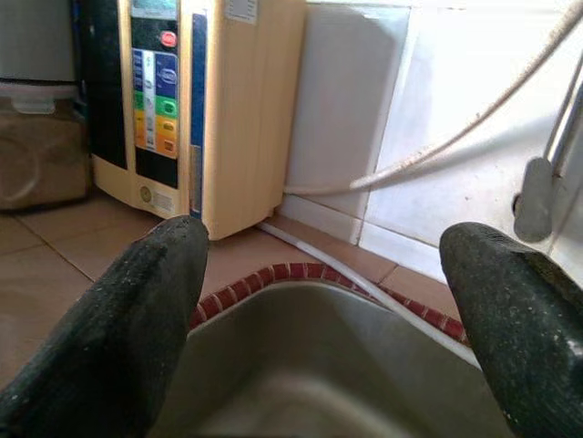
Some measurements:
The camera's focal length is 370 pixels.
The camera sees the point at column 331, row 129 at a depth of 17.6in.
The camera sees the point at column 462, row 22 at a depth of 13.6in.
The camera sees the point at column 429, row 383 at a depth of 13.4in.
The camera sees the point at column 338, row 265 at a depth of 15.5in.
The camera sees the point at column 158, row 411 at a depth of 2.7in.
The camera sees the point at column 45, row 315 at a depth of 11.1in.
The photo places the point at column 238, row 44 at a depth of 12.8in.
